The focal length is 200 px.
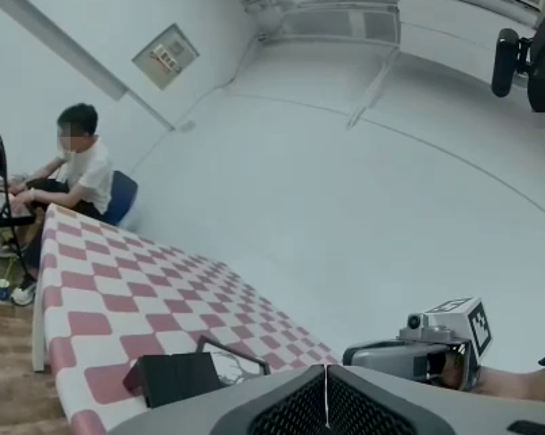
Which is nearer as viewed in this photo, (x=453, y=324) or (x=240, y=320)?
(x=453, y=324)

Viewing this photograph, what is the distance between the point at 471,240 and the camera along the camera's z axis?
74.6 cm

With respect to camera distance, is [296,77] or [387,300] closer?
[387,300]

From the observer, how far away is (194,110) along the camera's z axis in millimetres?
2348

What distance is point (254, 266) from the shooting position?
125.3 centimetres

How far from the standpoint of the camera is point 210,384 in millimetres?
246

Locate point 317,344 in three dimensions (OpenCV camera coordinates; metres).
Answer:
(0.196, 0.601, 0.830)

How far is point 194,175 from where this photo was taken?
1881mm

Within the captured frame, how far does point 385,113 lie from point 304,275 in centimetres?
128.8

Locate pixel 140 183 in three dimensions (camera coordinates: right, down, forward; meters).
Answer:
(-1.534, -0.434, 2.343)

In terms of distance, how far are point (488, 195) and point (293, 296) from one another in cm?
128.3

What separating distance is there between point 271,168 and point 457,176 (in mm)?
1206

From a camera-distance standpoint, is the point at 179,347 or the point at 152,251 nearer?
the point at 179,347

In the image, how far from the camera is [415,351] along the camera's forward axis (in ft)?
0.406

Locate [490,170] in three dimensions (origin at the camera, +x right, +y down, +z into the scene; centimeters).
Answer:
(125.9, -37.6, 82.5)

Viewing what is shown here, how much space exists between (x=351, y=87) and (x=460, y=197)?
123.6cm

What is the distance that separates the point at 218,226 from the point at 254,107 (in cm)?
118.7

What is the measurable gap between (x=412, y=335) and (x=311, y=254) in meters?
0.944

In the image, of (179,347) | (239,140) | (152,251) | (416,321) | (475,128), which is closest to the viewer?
(416,321)

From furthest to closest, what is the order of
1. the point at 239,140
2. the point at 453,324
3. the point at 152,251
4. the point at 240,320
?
the point at 239,140 > the point at 152,251 > the point at 240,320 > the point at 453,324

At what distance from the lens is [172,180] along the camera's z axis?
6.623ft

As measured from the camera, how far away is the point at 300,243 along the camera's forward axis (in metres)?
1.175

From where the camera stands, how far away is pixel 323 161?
1333 mm
